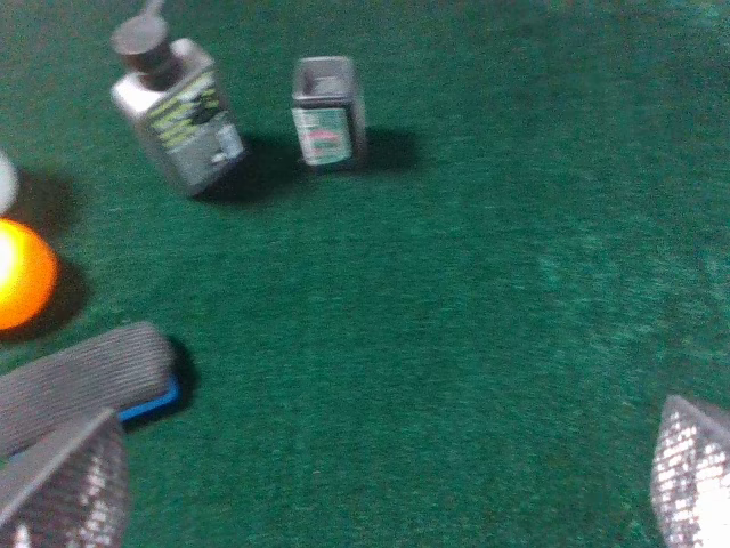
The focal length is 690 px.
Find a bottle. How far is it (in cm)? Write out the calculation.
Position in the image: (171, 97)
Opposite edges: (132, 126), (216, 72)
Size in pixels = √((216 - 132)² + (126 - 72)²) = 100 px
Physical size ≈ 6.7 cm
Distance from the camera = focal length × physical size / size in pixels = 690 × 6.7 / 100 = 46.2 cm
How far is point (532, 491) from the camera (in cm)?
41.2
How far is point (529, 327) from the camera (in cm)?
46.1
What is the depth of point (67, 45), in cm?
62.3
